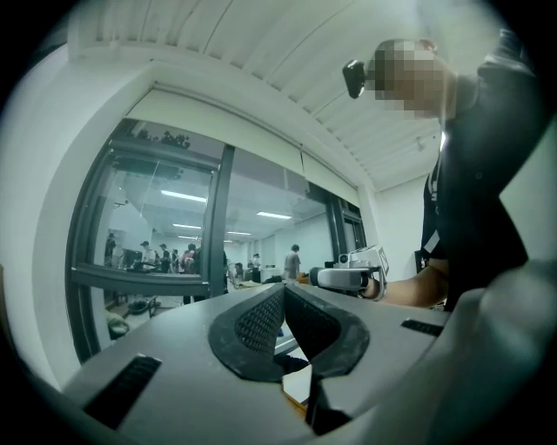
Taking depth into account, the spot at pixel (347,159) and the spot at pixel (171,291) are nine feet apart.
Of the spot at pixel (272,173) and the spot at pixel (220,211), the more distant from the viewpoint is the spot at pixel (272,173).
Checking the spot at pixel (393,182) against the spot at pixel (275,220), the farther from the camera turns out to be the spot at pixel (393,182).
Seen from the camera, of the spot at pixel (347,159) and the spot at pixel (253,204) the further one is the spot at pixel (347,159).
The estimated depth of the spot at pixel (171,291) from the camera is two feet.
